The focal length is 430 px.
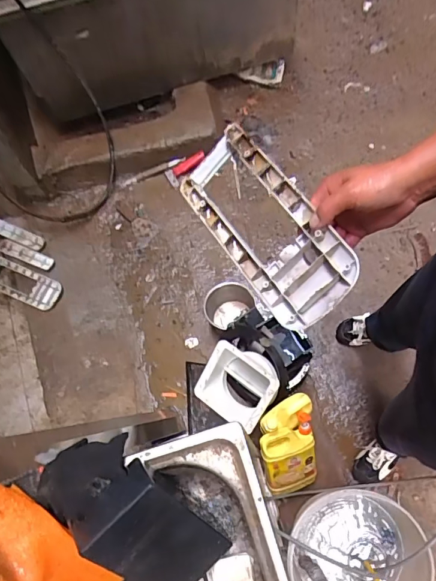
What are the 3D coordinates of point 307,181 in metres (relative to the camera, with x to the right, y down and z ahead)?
(0.357, -0.378, 1.710)

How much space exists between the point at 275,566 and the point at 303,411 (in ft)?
1.970

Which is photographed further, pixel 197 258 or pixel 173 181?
pixel 173 181

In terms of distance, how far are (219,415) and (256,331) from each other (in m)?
0.265

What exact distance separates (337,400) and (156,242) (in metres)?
0.859

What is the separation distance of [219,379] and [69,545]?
0.709 meters

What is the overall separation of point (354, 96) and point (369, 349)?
1.162 metres

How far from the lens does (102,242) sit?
5.586ft

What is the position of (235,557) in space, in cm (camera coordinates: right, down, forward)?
(2.8, 41.6, 59.8)

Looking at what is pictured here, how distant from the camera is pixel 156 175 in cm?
181.2

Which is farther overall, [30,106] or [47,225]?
[30,106]

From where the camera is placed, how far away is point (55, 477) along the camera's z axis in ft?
1.834

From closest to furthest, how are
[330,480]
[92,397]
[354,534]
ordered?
[354,534]
[330,480]
[92,397]

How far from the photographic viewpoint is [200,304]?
4.942ft

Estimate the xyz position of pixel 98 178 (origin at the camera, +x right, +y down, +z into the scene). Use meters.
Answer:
(-0.427, -0.380, 1.832)

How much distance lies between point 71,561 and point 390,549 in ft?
2.470

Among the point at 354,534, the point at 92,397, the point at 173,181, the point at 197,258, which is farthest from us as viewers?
the point at 173,181

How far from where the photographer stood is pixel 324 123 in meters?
1.848

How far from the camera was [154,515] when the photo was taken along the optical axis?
511 mm

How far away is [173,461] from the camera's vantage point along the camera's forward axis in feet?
1.891

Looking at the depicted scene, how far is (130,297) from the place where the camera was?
158.7cm

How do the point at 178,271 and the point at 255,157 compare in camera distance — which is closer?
the point at 255,157

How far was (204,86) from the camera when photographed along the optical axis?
77.58 inches
